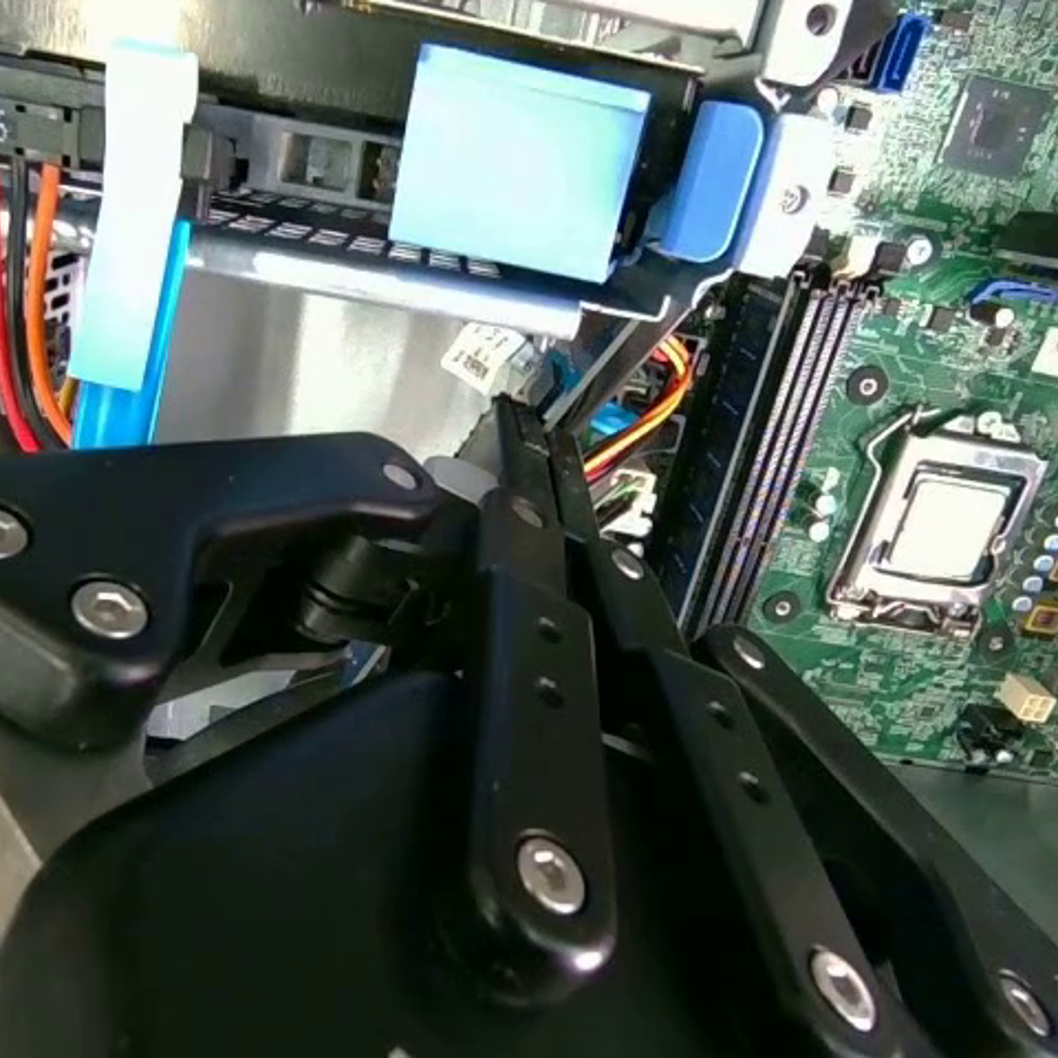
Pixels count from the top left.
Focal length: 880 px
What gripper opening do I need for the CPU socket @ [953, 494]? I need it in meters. 0.048 meters
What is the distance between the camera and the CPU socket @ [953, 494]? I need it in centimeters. 26.3 centimeters
